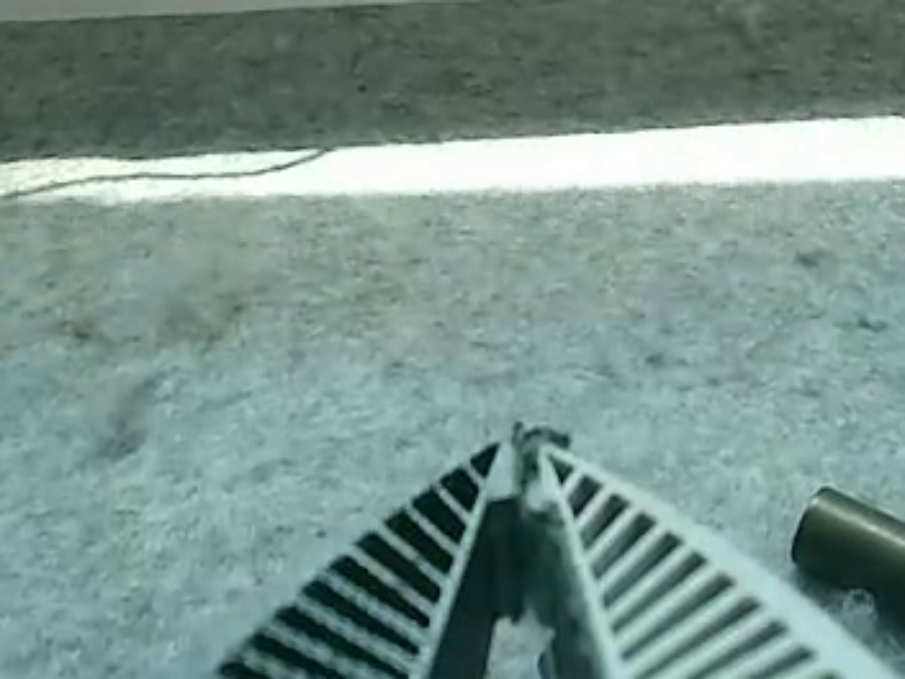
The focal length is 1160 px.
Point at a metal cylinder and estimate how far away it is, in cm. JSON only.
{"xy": [854, 546], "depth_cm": 24.0}
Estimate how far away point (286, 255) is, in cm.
33.5
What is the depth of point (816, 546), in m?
0.244
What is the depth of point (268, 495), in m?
0.266
